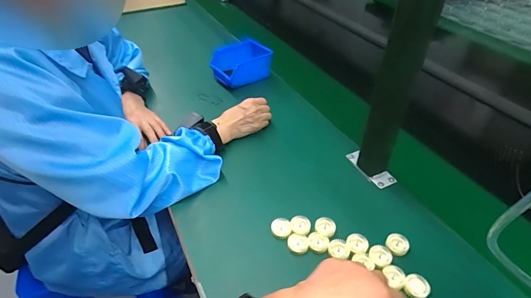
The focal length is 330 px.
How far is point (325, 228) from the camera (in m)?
0.513
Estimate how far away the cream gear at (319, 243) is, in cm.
49.6
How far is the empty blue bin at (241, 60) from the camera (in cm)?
79.9
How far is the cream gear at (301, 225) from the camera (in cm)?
51.4
